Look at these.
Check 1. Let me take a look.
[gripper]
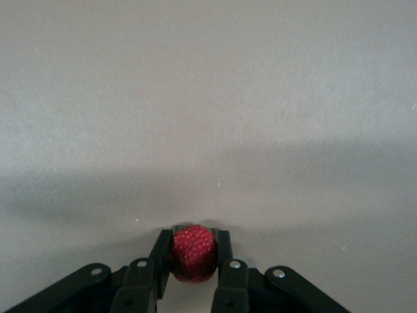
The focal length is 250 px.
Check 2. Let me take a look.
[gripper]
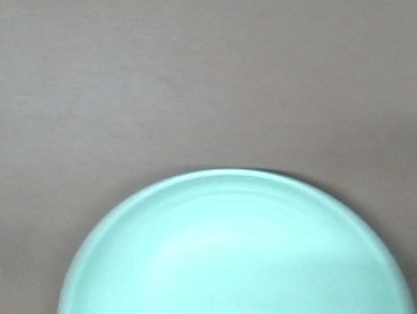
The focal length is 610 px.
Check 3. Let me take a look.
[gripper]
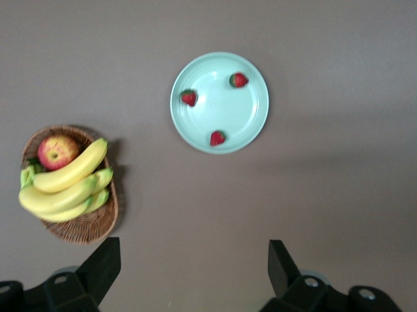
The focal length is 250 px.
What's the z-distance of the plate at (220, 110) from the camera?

52.9cm

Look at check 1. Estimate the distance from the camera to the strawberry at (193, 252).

13.8cm

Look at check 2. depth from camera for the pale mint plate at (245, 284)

35.3cm

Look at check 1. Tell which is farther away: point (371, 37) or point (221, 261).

point (371, 37)

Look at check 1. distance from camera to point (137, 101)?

15.9cm

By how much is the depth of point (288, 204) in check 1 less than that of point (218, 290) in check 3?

45.8cm

